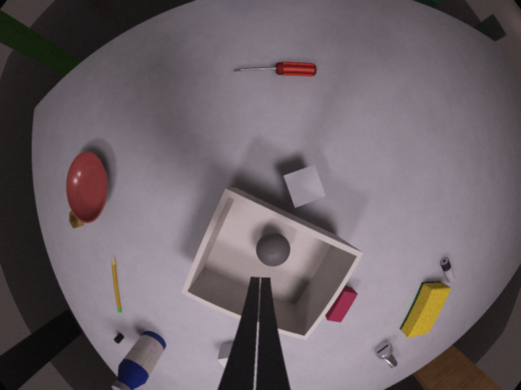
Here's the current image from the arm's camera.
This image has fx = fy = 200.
Prompt: How far am I from the pen at (116, 285), measured at the fingertips?
Response: Approx. 29.9 centimeters.

Prompt: How far am I from the bin at (291, 281), measured at the fingertips?
Response: Approx. 14.4 centimeters.

Prompt: How far am I from the cube at (302, 186), measured at the fingertips?
Response: Approx. 12.0 centimeters.

Prompt: How far am I from the ball at (273, 249), measured at the fingertips?
Response: Approx. 8.0 centimeters.

Prompt: How far am I from the bowl at (87, 187), measured at the fingertips?
Response: Approx. 33.5 centimeters.

Prompt: How far am I from the bottle at (140, 361), measured at the fingertips?
Response: Approx. 28.3 centimeters.

Prompt: What lateral offset do the fingertips have to make up to be aligned with the screwdriver at (288, 68)?
Response: Right by 3.6 centimeters.

Prompt: The block at (341, 305) is to the right of the end effector, true?
Response: Yes.

